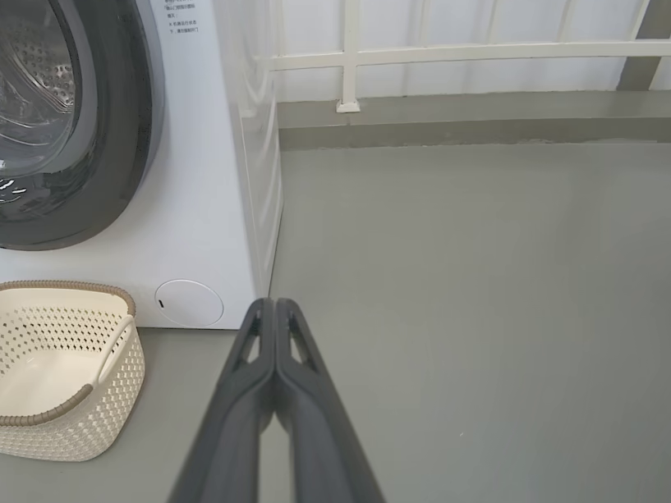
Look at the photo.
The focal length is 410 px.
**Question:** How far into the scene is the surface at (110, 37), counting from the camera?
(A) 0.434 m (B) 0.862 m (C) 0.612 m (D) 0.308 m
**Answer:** (D)

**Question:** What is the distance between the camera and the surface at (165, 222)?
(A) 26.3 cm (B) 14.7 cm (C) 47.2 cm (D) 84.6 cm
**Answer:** (C)

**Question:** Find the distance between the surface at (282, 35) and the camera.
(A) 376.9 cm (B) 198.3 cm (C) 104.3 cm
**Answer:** (C)

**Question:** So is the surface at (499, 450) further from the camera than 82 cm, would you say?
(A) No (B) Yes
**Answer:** (A)

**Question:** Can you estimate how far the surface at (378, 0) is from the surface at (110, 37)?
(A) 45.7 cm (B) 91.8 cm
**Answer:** (B)

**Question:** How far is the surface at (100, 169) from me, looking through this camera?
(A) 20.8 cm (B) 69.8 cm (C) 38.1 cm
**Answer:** (C)

